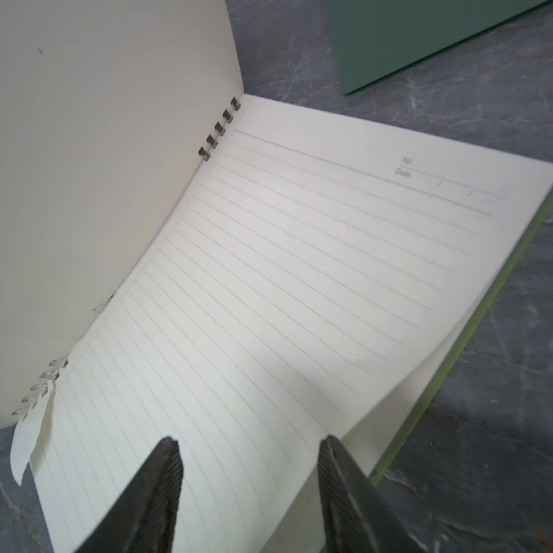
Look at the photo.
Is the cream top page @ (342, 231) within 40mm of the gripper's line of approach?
No
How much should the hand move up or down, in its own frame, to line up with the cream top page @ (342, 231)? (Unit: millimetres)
Up by 39mm
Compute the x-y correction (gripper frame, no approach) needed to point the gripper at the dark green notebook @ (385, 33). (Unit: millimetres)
Right by 77mm, then up by 125mm
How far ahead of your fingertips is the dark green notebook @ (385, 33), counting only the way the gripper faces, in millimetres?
158mm
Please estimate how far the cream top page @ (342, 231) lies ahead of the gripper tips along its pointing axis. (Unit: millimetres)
80mm
